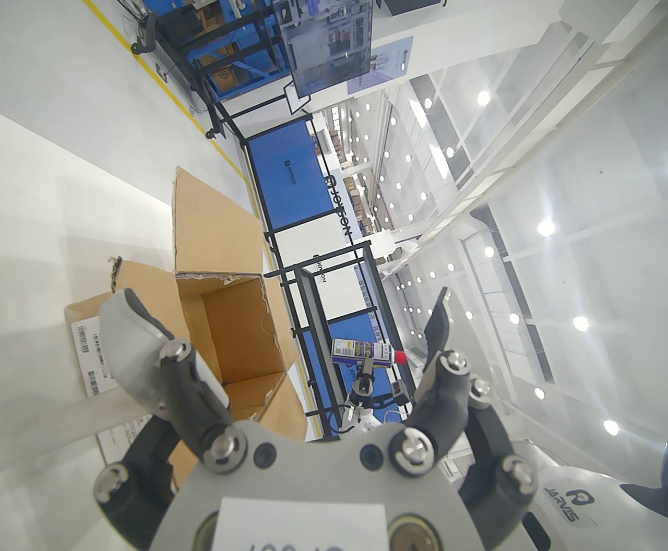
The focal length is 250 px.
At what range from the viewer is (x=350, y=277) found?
10.786 ft

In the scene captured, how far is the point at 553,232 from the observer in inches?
148.62

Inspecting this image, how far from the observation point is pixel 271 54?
7.382ft

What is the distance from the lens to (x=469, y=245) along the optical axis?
5.101m

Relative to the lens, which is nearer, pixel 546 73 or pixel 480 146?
pixel 546 73

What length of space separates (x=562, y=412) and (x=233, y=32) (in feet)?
23.568

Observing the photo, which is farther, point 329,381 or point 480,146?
point 480,146

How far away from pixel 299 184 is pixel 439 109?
328.8cm

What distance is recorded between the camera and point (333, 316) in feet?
10.849

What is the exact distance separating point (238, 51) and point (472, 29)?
2.822 meters

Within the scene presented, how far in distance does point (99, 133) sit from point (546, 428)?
6.951 meters

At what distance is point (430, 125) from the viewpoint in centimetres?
467.3

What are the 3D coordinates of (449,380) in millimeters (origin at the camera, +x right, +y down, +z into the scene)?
(39, 30, 73)

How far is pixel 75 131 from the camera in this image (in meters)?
1.053

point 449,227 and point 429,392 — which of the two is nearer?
point 429,392

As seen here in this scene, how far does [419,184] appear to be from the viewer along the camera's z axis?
17.796 feet

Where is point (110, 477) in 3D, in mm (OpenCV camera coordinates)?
(-60, 57, 65)

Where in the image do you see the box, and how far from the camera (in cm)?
(229, 333), 57.1 cm
